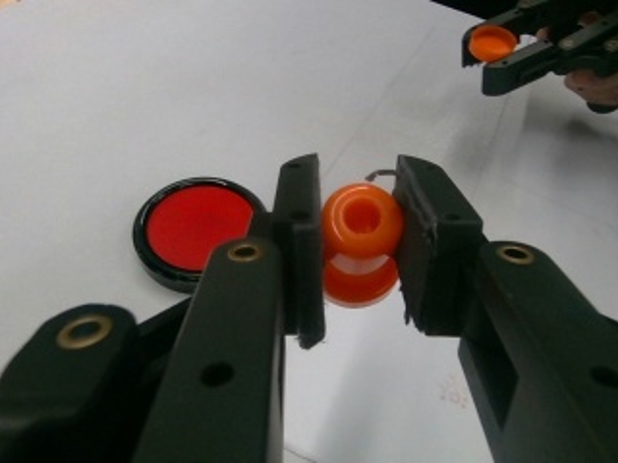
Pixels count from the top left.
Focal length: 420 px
Query: How far does the camera sit from the orange spool at [362, 240], in cm? A rough figure will do.
Result: 10 centimetres or so.
Query: what is distance of the spot at pixel [503, 91] to the camera
Measure in cm. A rough figure will do.
Result: About 25 centimetres.
Query: Quick one: depth of the spot at pixel [584, 404], in cm? A rough figure will do.
Result: Approximately 4 centimetres.
Query: What's the z-distance of the spot at pixel [375, 164] from the camera, in cm? A rough figure will do.
Result: Roughly 28 centimetres from the viewpoint.
Query: Check which of the spot at pixel [296, 386] and the spot at pixel [194, 436] is farther from the camera.
Result: The spot at pixel [296, 386], by depth.
Query: Tell me the distance between the camera and the spot at pixel [275, 120]. Measure in cm. A rough figure will do.
Result: I'd estimate 30 centimetres.
Query: How far does the spot at pixel [41, 367] lie from the point of view of this shot, in cm? A rough figure will do.
Result: Around 5 centimetres.
Query: Not the pixel distance, the real one: how far is the spot at pixel [41, 367] from the orange spool at [362, 240], in cm? A rough figure will do.
Result: About 7 centimetres, straight-line.
